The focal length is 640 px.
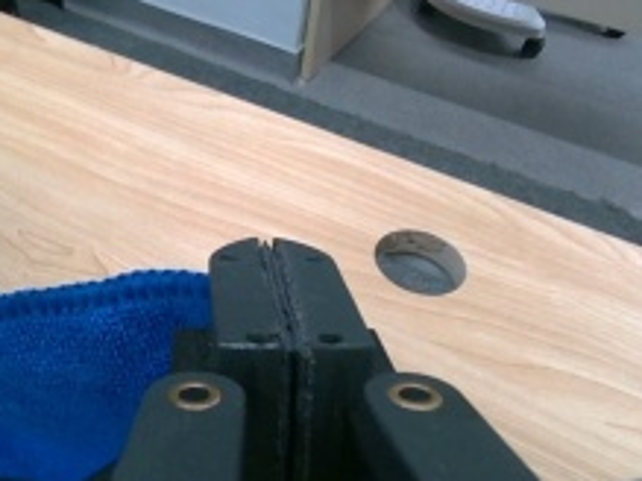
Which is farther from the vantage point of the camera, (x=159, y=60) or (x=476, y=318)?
(x=159, y=60)

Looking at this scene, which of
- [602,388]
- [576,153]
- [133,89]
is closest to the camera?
[602,388]

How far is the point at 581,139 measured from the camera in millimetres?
1596

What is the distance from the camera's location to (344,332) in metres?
0.082

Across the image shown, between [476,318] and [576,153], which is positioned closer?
[476,318]

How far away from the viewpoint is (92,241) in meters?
0.334

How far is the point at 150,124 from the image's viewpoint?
0.419 meters

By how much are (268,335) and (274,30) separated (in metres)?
1.591

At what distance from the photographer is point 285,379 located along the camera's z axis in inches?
3.12

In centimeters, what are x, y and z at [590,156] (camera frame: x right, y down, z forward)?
(59.0, -18.6, 154.7)

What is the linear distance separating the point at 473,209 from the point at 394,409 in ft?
1.141

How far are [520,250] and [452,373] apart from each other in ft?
0.344

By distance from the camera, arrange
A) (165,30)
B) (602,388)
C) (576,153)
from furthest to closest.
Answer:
1. (165,30)
2. (576,153)
3. (602,388)

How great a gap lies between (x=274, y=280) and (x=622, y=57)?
2070 millimetres

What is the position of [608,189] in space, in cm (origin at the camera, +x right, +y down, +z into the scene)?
(59.6, -10.8, 147.1)

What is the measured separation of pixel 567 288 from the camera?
1.209 feet

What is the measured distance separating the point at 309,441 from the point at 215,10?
1673 mm

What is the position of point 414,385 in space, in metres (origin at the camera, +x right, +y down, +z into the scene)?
(0.010, 0.016, 0.074)

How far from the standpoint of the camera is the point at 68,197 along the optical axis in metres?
0.355

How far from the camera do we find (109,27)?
1.691 metres

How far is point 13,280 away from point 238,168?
6.13 inches

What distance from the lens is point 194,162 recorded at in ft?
1.302

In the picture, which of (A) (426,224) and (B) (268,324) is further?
(A) (426,224)
